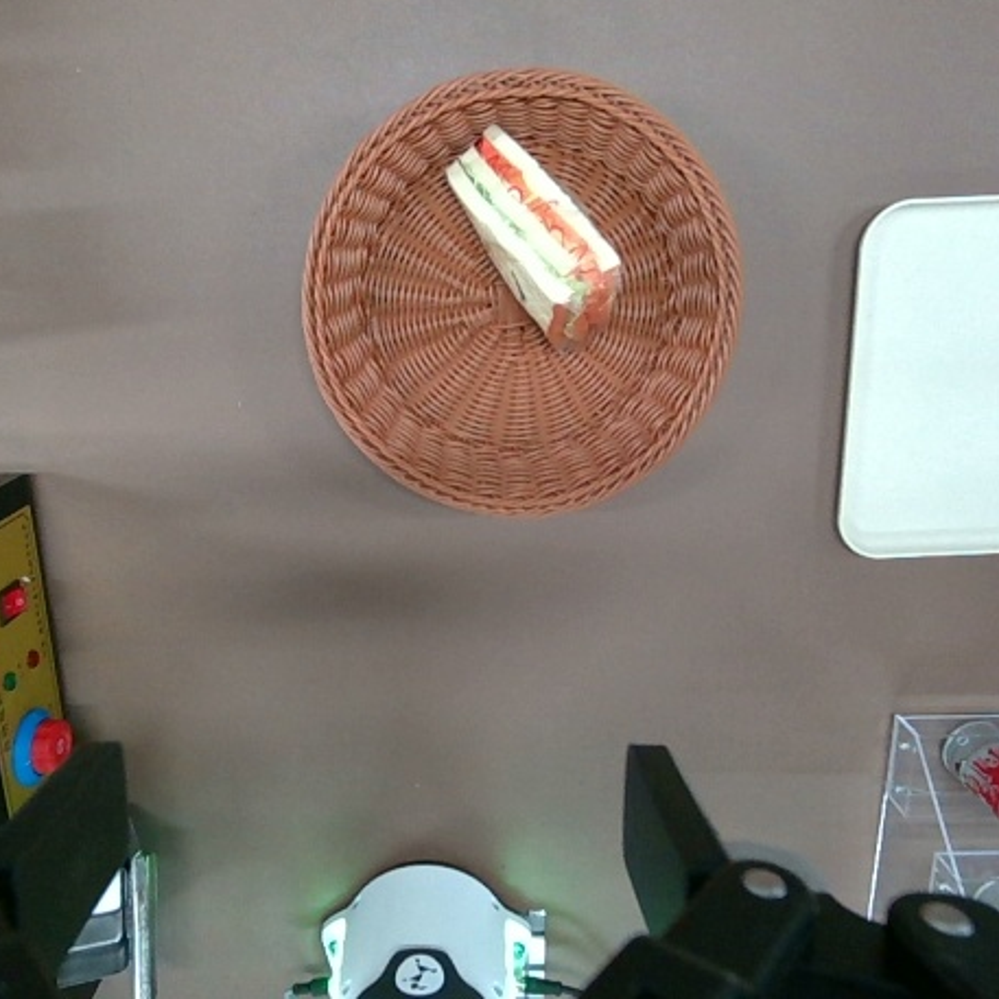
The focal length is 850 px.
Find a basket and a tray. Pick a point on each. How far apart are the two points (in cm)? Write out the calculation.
Basket: pixel (436, 374), depth ≈ 62.4 cm
Tray: pixel (991, 440), depth ≈ 63.5 cm
Gap across the image ≈ 42.1 cm
Depth gap = 63.5 − 62.4 = 1.1 cm
Straight-line distance = √(gap across the image² + depth gap²) = √(42.1² + 1.1²) = 42.1 cm
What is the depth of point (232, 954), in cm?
78.8
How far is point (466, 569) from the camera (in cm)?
67.9
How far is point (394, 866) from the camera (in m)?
0.758
